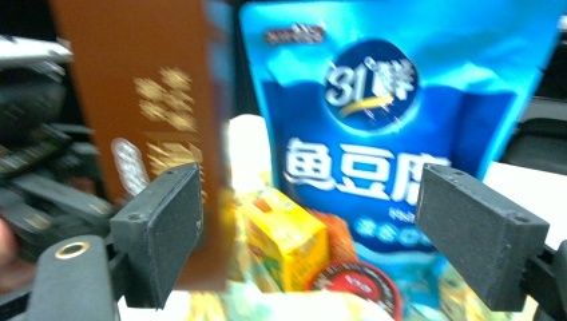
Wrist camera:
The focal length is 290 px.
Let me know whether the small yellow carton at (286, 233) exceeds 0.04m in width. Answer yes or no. Yes.
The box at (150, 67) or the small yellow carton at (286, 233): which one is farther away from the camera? The small yellow carton.
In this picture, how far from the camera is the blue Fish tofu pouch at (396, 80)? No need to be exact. 0.19m.
